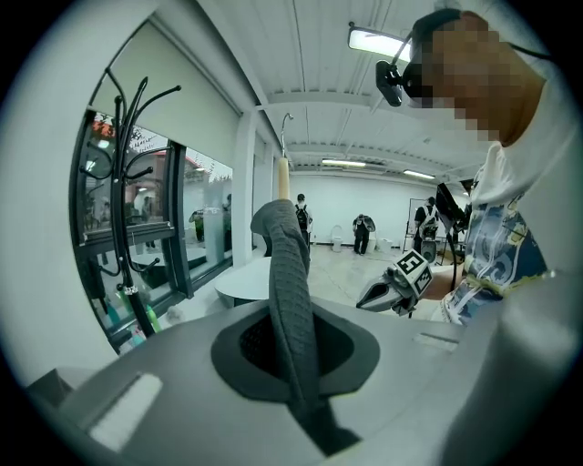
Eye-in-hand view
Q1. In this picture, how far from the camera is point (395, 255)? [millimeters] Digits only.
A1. 3708

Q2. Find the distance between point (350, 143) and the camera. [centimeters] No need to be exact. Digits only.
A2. 264

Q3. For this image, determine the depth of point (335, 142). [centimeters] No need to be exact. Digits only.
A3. 281

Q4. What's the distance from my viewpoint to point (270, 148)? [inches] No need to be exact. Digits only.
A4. 98

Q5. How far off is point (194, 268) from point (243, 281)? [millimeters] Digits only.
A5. 655

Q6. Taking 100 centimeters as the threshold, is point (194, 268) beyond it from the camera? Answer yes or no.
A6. Yes

